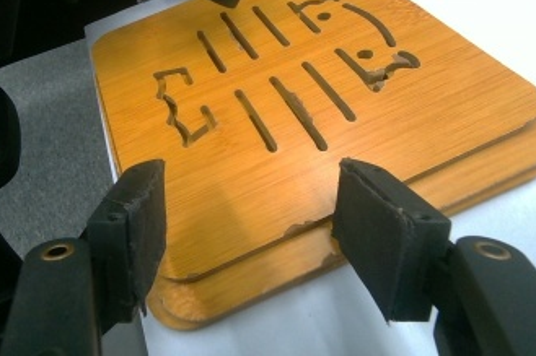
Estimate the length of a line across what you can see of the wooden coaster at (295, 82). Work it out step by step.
Real size ≈ 14.0 cm
Opposite edges: (119, 170), (453, 32)
Size in the image = √((453 − 119)² + (170 − 32)²) = 361 px
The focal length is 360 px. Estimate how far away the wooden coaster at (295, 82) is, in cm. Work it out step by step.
Depth = focal length × real size ÷ size in the image = 360 × 14.0 ÷ 361 = 14.0 cm
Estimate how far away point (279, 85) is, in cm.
14.0
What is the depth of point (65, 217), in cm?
94.8
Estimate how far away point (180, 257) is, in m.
0.107
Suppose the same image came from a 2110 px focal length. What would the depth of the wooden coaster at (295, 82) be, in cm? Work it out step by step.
Depth = focal length × real size ÷ size in the image = 2110 × 14.0 ÷ 361 = 81.8 cm
